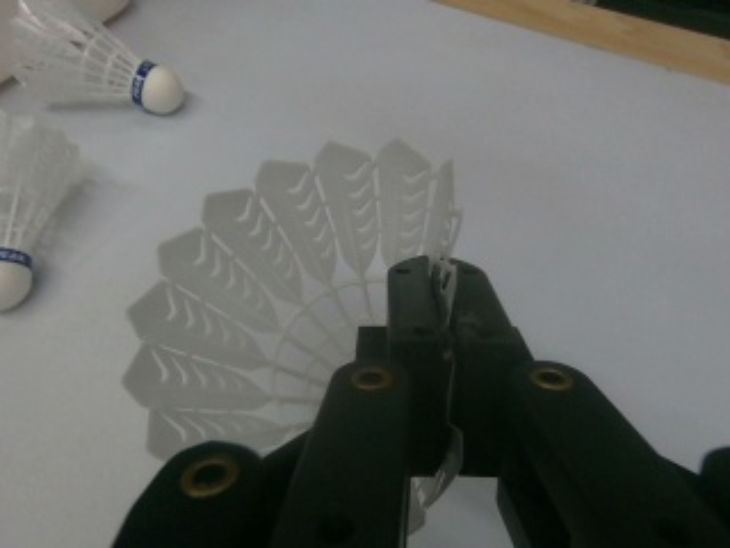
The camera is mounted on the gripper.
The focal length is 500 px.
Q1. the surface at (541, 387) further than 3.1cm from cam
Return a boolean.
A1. true

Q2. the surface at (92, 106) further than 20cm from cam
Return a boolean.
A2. true

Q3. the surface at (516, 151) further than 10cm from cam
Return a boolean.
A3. true

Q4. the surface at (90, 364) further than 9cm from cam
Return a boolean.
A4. true

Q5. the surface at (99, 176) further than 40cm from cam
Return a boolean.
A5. false

